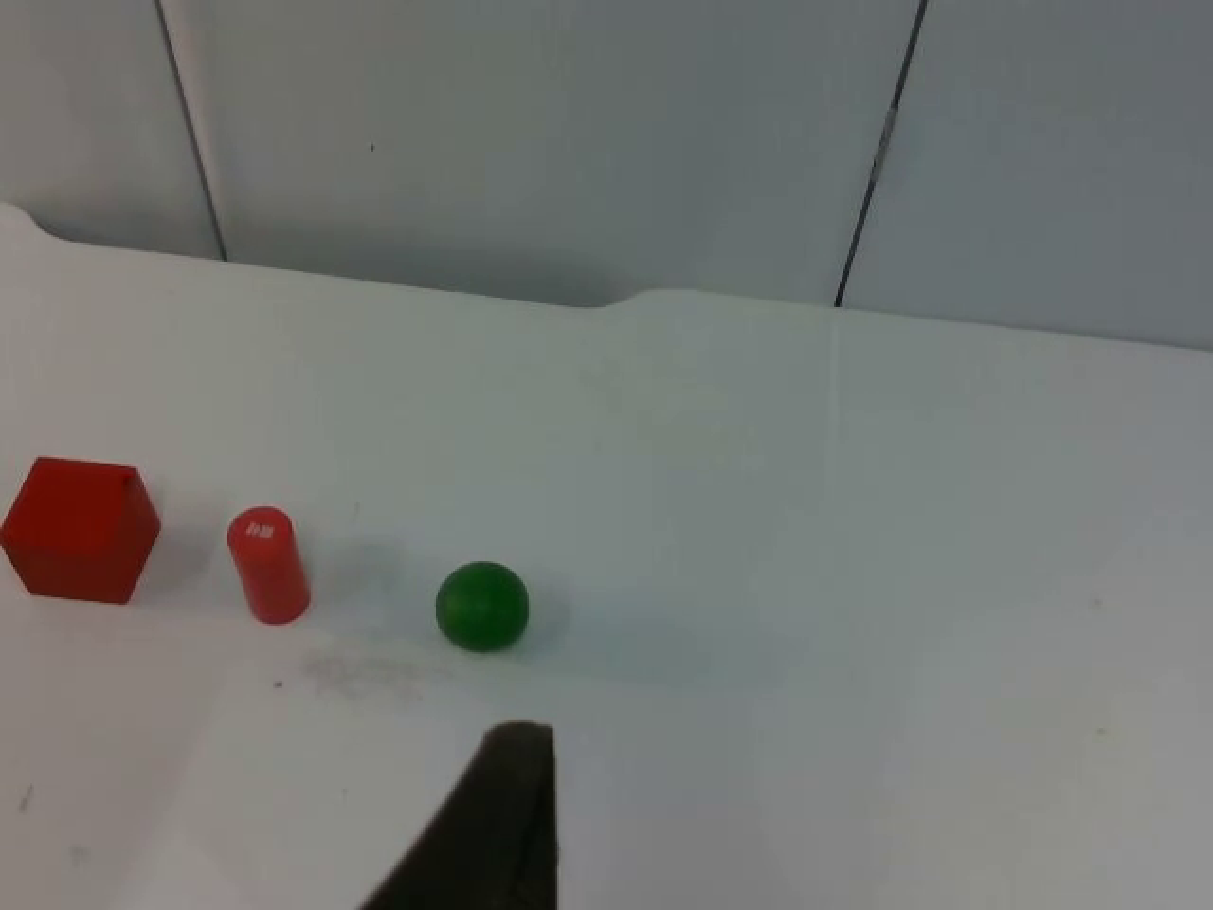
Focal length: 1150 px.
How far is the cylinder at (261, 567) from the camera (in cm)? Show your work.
Actual span ≈ 2.6 cm
Edge pixels: (240, 575), (297, 555)
Apparent span = √((297 − 240)² + (575 − 555)²) = 60 px
Depth = focal length × actual span / apparent span = 1150 × 2.6 / 60 = 49.8 cm
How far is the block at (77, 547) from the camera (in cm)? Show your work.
Actual span ≈ 6.6 cm
Edge pixels: (72, 599), (87, 463)
Apparent span = √((87 − 72)² + (599 − 463)²) = 137 px
Depth = focal length × actual span / apparent span = 1150 × 6.6 / 137 = 55.4 cm
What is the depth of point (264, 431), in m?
0.635
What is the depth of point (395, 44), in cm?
61.8
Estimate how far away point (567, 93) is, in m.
0.629
